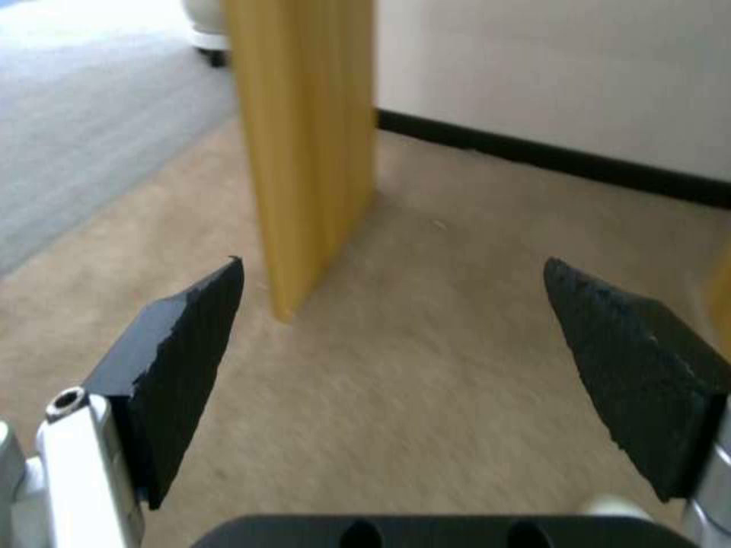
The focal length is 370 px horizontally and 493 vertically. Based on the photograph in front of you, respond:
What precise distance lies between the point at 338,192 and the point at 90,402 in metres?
0.615

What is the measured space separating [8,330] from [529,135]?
1129mm

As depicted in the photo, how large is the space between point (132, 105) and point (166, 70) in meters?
0.292

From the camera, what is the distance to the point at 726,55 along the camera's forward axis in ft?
2.327

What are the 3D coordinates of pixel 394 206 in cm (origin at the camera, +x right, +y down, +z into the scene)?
(6.6, -11.4, 84.5)

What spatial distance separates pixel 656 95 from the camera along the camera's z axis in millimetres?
779

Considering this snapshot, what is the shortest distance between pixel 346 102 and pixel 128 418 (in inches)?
23.50

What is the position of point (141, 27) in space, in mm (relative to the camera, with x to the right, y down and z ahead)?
(-1201, -987, 1950)

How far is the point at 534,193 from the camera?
0.864 metres

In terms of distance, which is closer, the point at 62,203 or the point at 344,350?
the point at 344,350

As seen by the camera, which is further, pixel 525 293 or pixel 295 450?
pixel 525 293

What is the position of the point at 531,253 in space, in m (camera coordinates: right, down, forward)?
(0.329, -0.028, 0.729)

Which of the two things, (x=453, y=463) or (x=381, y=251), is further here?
(x=381, y=251)

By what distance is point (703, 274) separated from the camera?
2.227 feet

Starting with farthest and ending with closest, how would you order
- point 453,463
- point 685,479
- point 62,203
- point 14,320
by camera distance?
point 62,203
point 14,320
point 453,463
point 685,479

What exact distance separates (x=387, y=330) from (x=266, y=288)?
24.1 cm

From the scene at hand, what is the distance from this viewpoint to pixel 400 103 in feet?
3.439

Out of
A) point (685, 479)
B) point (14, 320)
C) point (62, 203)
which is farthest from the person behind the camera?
point (62, 203)

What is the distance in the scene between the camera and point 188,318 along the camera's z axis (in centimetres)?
9.2

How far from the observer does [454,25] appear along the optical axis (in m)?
0.900

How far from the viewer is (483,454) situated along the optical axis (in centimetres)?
48.2

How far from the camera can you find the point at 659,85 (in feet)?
2.527

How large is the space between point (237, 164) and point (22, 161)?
623mm
